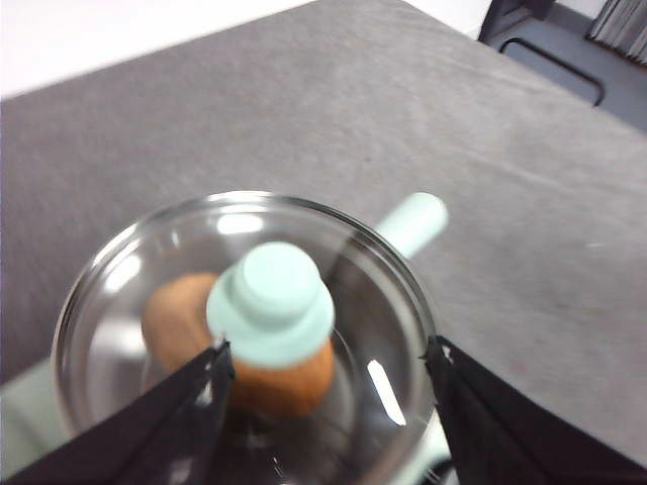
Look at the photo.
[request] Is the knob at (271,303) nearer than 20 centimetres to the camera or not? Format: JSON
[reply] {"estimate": true}
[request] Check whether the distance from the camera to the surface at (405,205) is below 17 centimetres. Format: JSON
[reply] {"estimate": false}
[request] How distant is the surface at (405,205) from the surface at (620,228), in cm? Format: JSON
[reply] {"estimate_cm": 34.7}
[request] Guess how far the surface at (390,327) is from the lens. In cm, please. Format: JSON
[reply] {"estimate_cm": 23.7}
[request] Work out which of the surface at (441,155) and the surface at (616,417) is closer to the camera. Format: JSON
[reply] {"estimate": "surface at (616,417)"}
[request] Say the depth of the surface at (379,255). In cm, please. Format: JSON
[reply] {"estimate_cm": 24.2}
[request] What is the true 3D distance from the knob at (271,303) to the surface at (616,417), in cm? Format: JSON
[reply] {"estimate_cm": 34.3}
